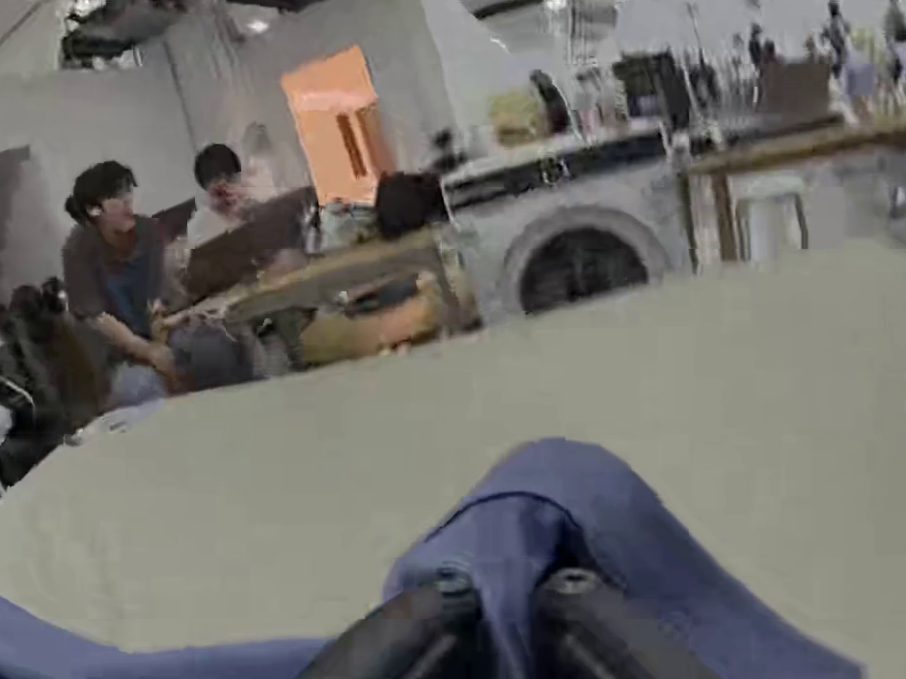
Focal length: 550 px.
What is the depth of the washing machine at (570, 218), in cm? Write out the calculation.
Real span: about 58.0 cm
Edge pixels: (460, 247), (679, 191)
Span in the image = sqrt((679 - 460)^2 + (247 - 191)^2) = 226 px
Depth = focal length * real span / span in the image = 550 * 58.0 / 226 = 141.2 cm
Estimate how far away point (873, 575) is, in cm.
33.1
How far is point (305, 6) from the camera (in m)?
5.537
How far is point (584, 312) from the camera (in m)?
1.053
